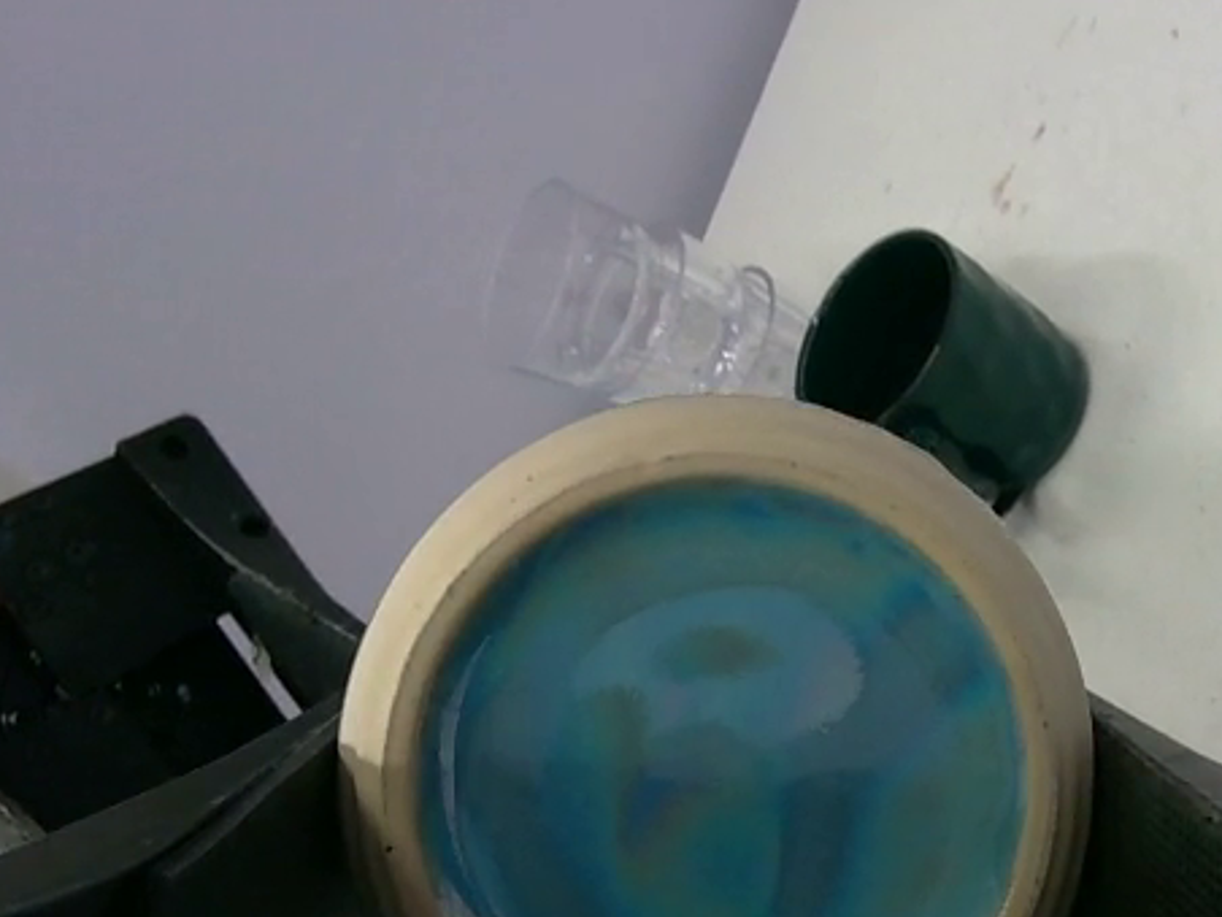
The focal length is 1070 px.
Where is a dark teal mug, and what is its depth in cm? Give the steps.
Position in the image: (1012, 409)
Edges: (827, 293), (1074, 433)
Size in pixels = √((1074 − 827)² + (433 − 293)²) = 284 px
Physical size ≈ 11.6 cm
Depth = focal length × physical size ÷ size in pixels = 1070 × 11.6 ÷ 284 = 43.7 cm
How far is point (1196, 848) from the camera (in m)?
0.093
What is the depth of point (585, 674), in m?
0.109
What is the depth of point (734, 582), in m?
0.109
